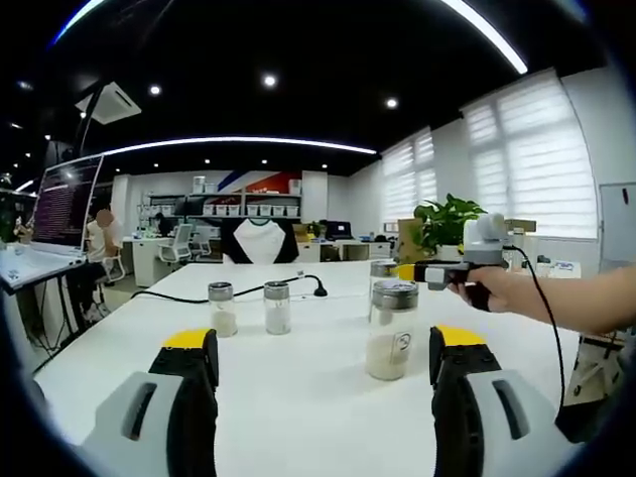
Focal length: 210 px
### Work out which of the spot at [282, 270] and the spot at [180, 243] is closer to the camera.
spot at [282, 270]

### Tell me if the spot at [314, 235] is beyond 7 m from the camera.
No.

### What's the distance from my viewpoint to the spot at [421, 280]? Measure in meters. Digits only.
0.29

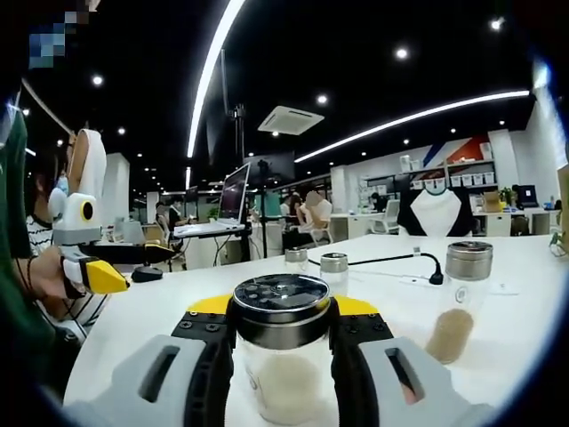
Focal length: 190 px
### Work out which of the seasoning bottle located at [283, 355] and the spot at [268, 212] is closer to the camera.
seasoning bottle located at [283, 355]

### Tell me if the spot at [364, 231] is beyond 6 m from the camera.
No.

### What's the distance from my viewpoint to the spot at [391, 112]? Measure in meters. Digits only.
2.98

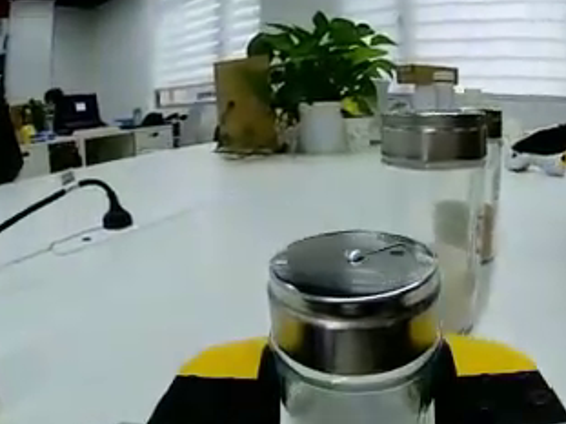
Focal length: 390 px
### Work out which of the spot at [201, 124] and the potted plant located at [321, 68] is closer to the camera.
potted plant located at [321, 68]

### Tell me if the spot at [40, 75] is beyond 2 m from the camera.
Yes.

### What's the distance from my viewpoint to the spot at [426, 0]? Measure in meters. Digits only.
2.06

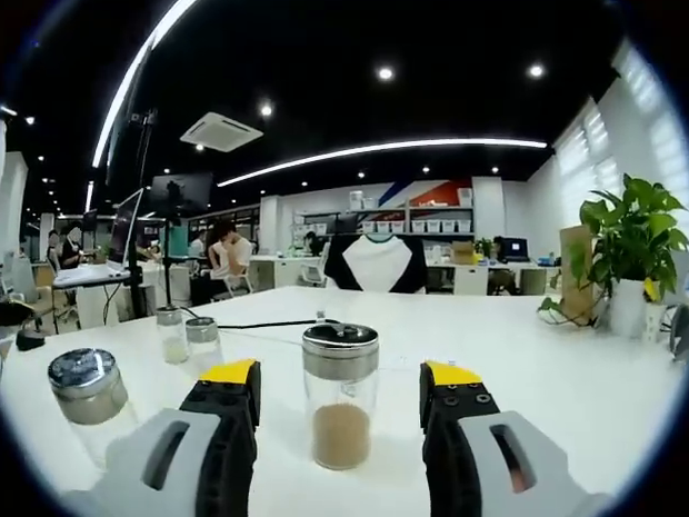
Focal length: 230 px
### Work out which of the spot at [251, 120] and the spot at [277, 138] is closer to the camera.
spot at [251, 120]

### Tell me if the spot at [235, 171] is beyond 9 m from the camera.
No.

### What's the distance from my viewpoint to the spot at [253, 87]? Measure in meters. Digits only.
2.01

